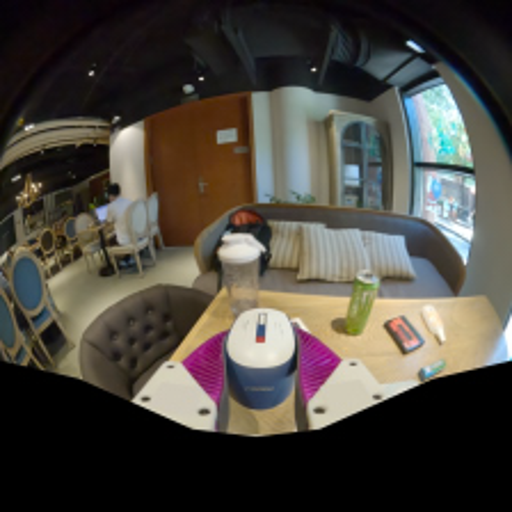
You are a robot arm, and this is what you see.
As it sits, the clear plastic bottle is 21 cm tall.
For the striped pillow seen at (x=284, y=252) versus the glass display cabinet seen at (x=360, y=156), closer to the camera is the striped pillow.
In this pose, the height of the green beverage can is 15 cm.
